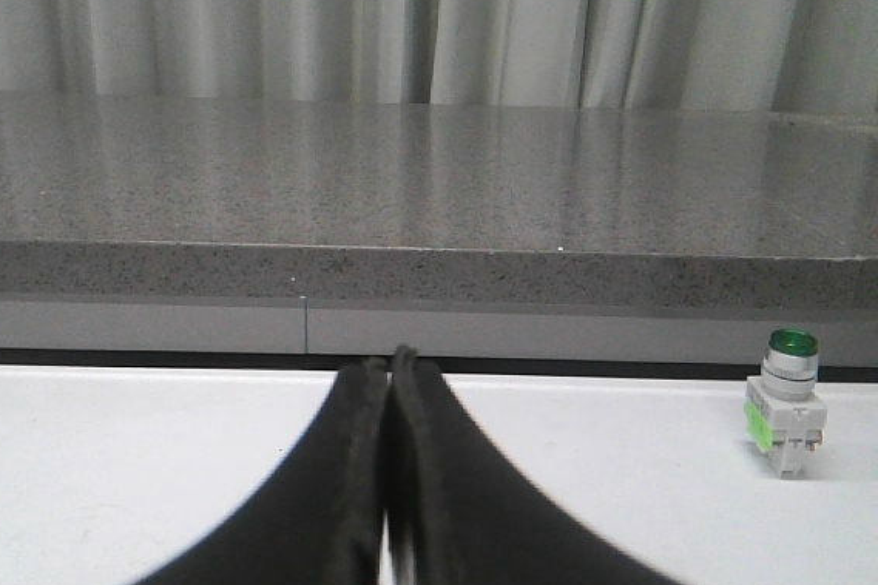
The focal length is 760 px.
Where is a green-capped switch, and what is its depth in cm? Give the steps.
Pixel: (786, 403)
Edges: (785, 329), (785, 477)
Size in pixels = 477 - 329 = 148 px
Physical size ≈ 8.5 cm
Distance from the camera = focal length × physical size / size in pixels = 760 × 8.5 / 148 = 43.6 cm
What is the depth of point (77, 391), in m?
0.493
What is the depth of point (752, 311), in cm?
51.7
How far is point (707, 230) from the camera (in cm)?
55.4
